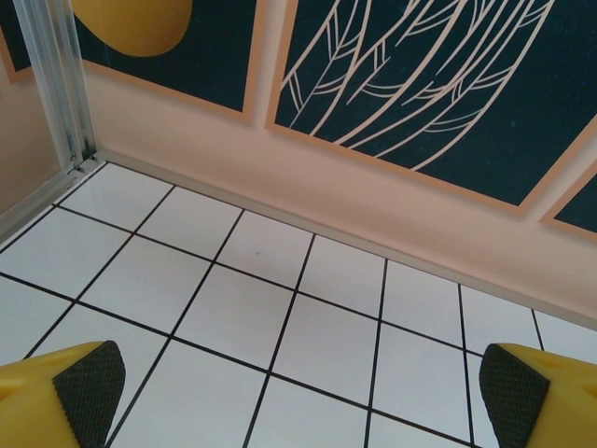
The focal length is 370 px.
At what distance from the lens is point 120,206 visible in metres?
0.451

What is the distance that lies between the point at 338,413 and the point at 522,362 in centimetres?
29.1

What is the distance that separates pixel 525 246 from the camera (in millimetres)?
467

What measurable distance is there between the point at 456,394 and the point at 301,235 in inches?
9.77

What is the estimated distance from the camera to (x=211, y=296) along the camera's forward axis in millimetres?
391

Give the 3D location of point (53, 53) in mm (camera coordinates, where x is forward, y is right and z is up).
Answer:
(436, -290, 206)

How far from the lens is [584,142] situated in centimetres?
37.1

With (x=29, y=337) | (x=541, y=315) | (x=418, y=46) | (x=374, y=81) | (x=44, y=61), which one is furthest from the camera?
(x=541, y=315)

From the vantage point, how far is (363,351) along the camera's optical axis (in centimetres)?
38.2

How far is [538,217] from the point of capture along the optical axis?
43.6cm

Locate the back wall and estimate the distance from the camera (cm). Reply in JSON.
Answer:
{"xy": [308, 178], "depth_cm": 48.8}

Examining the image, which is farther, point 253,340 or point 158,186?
point 158,186

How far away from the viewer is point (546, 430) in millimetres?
71

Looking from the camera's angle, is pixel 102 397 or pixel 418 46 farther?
pixel 418 46

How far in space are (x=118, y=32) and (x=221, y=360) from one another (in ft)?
1.263

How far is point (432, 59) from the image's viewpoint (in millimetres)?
359

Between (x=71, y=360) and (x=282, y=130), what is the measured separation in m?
0.401

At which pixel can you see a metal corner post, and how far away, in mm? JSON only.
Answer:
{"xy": [56, 84], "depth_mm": 459}

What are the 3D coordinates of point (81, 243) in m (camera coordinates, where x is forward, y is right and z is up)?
(0.402, -0.236, -0.019)
